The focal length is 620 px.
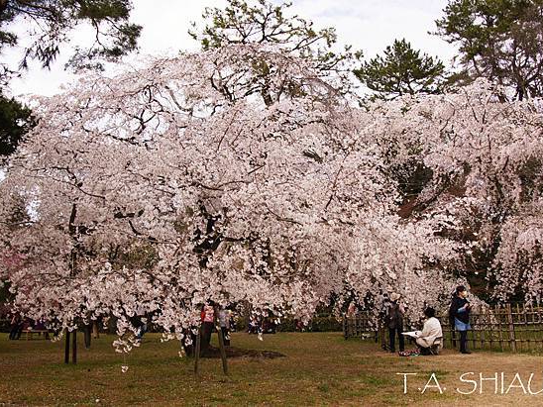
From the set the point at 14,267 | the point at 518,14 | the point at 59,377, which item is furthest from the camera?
the point at 518,14

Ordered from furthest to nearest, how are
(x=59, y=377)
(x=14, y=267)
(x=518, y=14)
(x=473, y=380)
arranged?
(x=518, y=14)
(x=14, y=267)
(x=59, y=377)
(x=473, y=380)

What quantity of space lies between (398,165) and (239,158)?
913cm

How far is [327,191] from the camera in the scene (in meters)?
10.2

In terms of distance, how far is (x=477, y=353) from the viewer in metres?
13.6

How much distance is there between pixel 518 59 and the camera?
2438 centimetres

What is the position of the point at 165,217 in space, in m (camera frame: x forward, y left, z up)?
(10.48, 1.77, -0.23)

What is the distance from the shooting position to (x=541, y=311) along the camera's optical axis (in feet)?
42.5

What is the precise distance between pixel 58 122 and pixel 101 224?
2.46 metres

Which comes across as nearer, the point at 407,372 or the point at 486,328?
the point at 407,372

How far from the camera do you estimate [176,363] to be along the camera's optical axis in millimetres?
12516

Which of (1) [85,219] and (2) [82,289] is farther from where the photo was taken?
(1) [85,219]

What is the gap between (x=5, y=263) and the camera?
1312 cm

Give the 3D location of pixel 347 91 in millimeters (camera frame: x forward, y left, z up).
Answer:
(19154, -2330, 3442)

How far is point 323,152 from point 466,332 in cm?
503

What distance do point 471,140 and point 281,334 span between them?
44.4ft

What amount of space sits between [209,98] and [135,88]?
6.44ft

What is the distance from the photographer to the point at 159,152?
35.2 feet

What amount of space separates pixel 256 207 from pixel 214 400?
3.22 metres

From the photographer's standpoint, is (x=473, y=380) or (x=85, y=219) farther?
(x=85, y=219)

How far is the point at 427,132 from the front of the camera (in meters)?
17.3

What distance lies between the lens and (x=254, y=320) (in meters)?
10.2

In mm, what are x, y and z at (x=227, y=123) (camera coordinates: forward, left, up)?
(11640, 822, 1497)
